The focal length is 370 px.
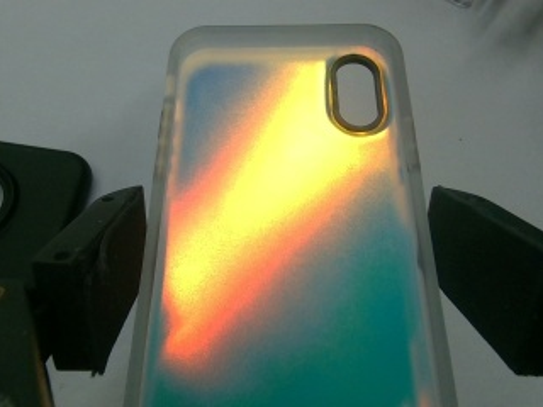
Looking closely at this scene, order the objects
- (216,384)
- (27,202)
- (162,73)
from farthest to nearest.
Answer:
(162,73), (27,202), (216,384)

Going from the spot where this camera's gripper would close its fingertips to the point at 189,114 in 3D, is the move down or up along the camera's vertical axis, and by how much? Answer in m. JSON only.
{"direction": "up", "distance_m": 0.026}

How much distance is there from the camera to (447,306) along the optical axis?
0.555ft

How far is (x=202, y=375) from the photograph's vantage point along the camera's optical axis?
0.08 metres

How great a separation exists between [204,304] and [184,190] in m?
0.03

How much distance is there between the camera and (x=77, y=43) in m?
0.20

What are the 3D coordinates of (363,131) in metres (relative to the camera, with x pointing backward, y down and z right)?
(-0.097, -0.019, 0.024)

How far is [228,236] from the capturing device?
0.09 meters

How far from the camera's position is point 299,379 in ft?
0.25

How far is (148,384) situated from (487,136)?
0.749 ft

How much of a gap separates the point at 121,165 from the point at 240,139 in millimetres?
100

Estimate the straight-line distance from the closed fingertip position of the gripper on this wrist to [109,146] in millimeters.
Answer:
108

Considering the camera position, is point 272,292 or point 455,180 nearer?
point 272,292

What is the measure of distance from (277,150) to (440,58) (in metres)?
0.21

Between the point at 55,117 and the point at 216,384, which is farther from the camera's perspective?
the point at 55,117

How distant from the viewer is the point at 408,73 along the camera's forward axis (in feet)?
0.79

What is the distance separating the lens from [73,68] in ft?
0.64

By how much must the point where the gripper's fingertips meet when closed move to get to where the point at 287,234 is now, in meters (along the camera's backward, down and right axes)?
(0.025, 0.005, 0.001)

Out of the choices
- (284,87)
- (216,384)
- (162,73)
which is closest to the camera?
(216,384)

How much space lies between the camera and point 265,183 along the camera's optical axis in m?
0.09

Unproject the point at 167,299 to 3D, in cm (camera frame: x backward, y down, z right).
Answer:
(-8.2, 2.2, -2.4)

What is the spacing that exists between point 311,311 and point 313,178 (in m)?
0.03

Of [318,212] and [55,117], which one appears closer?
[318,212]

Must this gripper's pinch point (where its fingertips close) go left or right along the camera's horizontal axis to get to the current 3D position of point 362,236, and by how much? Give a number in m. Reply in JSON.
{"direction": "right", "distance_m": 0.018}

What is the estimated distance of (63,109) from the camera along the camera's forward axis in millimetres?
181

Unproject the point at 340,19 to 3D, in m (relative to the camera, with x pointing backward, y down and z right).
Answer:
(-0.253, -0.125, 0.046)
